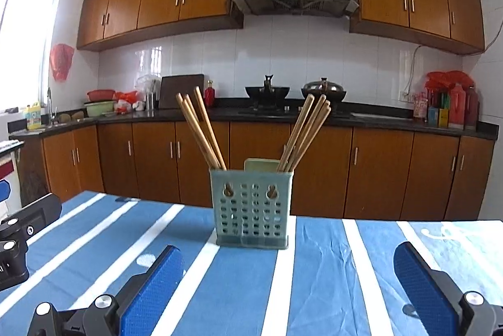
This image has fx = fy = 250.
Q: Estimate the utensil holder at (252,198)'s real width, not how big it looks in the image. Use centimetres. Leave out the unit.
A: 12.9
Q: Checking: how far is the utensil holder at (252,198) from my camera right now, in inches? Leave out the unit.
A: 16.0
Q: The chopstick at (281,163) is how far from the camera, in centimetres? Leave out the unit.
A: 38.8
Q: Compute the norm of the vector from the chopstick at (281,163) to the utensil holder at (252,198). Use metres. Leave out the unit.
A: 0.076
